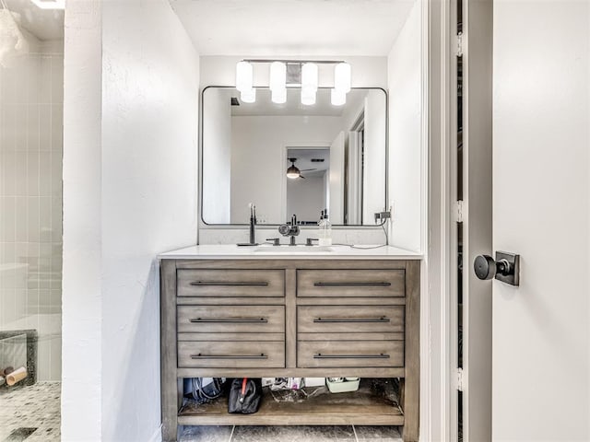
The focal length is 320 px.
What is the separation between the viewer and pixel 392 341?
1.51m

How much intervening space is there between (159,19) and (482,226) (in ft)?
5.76

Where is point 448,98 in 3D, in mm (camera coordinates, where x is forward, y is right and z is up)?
(1385, 667, 535)

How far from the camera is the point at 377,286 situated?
1513mm

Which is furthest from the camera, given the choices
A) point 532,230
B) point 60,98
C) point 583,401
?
point 60,98

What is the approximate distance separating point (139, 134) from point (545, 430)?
1562 millimetres

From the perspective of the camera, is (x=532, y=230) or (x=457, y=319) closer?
(x=532, y=230)

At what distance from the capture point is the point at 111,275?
3.71 feet

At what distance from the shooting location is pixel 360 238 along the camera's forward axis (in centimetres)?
221

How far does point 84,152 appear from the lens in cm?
107

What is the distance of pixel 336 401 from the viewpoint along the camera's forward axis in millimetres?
1647

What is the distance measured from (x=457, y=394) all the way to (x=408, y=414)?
269 millimetres

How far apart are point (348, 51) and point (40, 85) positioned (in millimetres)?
1751

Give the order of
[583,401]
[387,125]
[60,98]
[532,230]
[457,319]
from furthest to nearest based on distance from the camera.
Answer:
1. [387,125]
2. [457,319]
3. [60,98]
4. [532,230]
5. [583,401]

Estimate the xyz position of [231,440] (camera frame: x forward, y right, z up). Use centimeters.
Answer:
(154, -30, -106)

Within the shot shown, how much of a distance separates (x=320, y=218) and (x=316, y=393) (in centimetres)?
109

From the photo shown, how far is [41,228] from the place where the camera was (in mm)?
1295

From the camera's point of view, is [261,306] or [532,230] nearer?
[532,230]

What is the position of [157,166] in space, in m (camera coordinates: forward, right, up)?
(1.53, -0.66, 0.26)

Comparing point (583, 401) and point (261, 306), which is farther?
point (261, 306)

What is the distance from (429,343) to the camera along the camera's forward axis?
143 cm

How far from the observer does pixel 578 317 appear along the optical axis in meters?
0.56

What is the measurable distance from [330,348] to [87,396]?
97 cm
